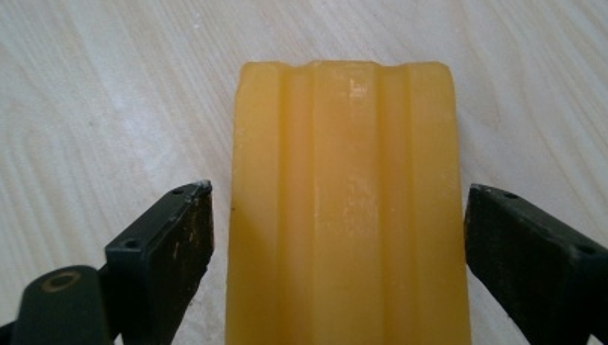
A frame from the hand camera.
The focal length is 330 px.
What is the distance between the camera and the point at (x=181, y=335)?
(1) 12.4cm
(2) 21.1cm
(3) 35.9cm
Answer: (1)
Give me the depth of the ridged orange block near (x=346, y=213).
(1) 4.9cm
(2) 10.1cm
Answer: (2)
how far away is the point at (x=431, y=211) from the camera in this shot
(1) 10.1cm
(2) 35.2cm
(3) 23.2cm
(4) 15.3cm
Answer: (1)
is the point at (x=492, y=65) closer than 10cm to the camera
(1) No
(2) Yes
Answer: (1)
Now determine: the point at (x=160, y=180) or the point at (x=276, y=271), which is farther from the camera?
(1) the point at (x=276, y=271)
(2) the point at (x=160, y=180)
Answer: (2)
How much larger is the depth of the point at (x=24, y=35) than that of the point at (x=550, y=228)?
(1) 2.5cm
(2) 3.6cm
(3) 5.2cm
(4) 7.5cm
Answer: (4)
